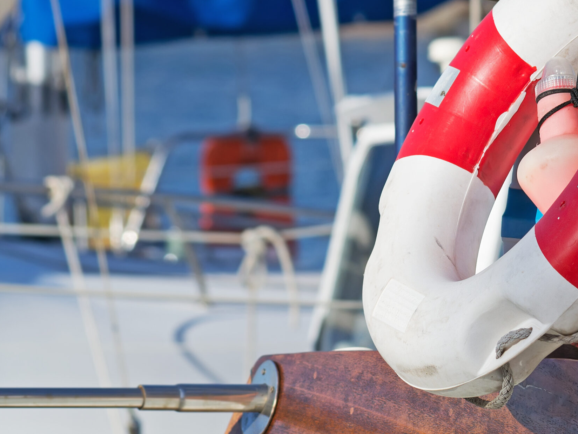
- Give the depth of the pink plastic bottle relative to the camera. Spell it out.
- One hundred seventy-nine centimetres
